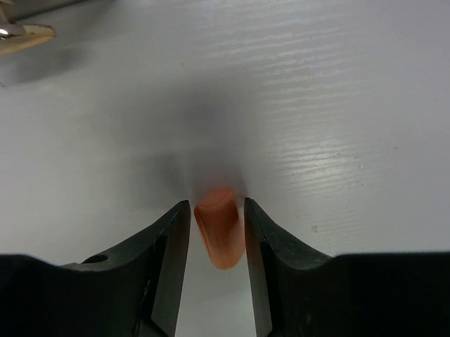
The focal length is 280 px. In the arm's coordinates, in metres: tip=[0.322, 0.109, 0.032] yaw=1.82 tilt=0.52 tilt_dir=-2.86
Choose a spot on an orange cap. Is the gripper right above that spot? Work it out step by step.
Orange cap: pixel (216, 213)
Going straight down, the gripper lands at: (216, 206)
Offset right in the image ≈ 0.000 m
Offset up in the image ≈ 0.003 m
Image right, in the arm's axes = (cos(yaw), sin(yaw)) = (cos(1.82), sin(1.82)) = (-0.247, 0.969)
Image up, in the arm's axes = (-sin(yaw), cos(yaw)) = (-0.969, -0.247)
Move = offset right × image right + offset up × image up = 0.000 × (-0.247, 0.969) + 0.003 × (-0.969, -0.247) = (-0.003, -0.001) m
New position = tip + move = (0.322, 0.109) + (-0.003, -0.001) = (0.319, 0.108) m
Length of the move = √((-0.003)² + (-0.001)²) = 0.003 m
Lined up (within 0.02 m)? 0.003 < 0.02, so yes
